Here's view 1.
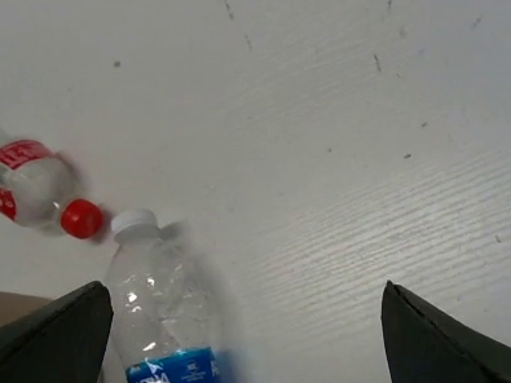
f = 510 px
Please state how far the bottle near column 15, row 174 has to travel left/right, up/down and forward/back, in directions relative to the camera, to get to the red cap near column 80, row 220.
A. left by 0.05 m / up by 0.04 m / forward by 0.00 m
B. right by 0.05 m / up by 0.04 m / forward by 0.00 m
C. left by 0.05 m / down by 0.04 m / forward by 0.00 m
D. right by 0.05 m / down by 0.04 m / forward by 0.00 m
D.
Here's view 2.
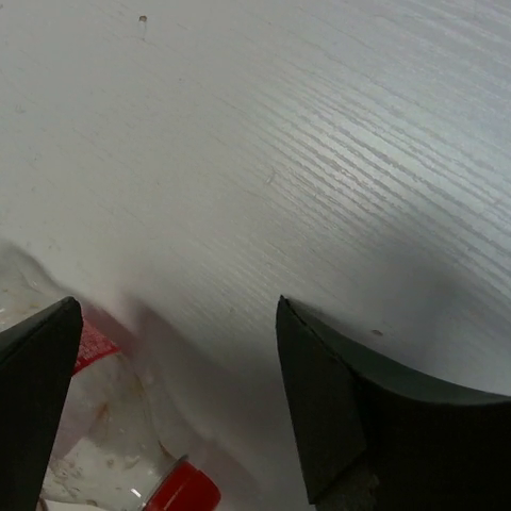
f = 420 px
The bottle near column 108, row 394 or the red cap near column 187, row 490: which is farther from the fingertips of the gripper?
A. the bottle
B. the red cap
B.
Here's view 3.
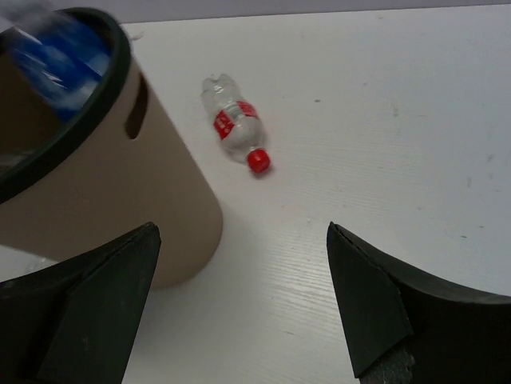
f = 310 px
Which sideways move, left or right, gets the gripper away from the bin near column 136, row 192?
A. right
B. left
A.
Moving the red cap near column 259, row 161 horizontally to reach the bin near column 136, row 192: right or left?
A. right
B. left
B.
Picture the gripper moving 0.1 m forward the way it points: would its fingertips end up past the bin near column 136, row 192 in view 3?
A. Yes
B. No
A.
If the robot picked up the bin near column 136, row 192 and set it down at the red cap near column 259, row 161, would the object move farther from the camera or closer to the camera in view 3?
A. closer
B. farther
B.
